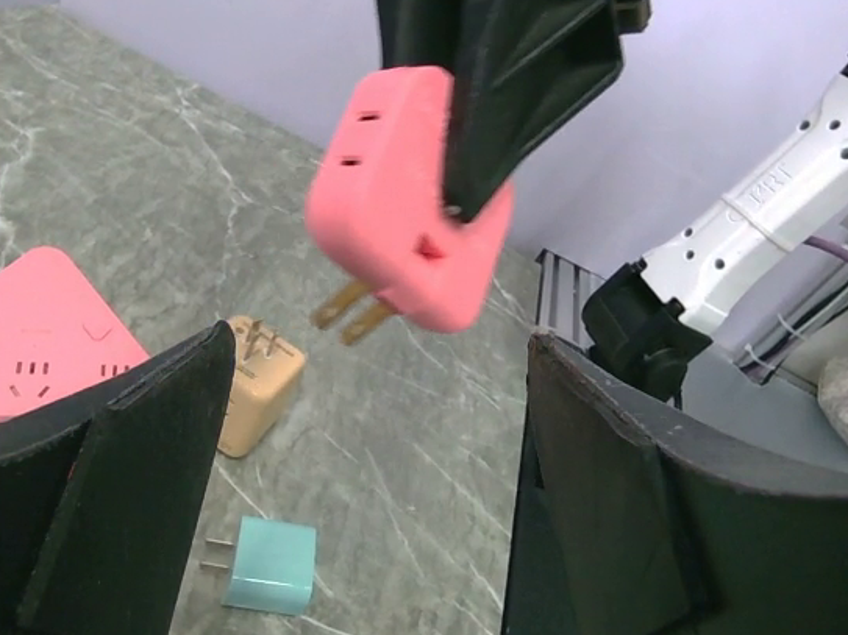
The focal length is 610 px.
Operator: To end up at the brass prong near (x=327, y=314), does the tan socket cube near (x=267, y=367) have to move farther from the camera or closer to it?
a) closer
b) farther
Robot: a
Operator: Moving the pink block near (x=35, y=336) toward the brass prong: is that a move to the left or to the right in this view?
a) right
b) left
Robot: a
Operator: The tan socket cube near (x=267, y=367) doesn't move. Which way, right or left, does the pink block near (x=35, y=336) need to travel in the image to reach it?
a) right
b) left
Robot: a
Operator: Camera-relative depth: does the pink block near (x=35, y=336) move closer or farther to get to the brass prong?
a) closer
b) farther
Robot: a
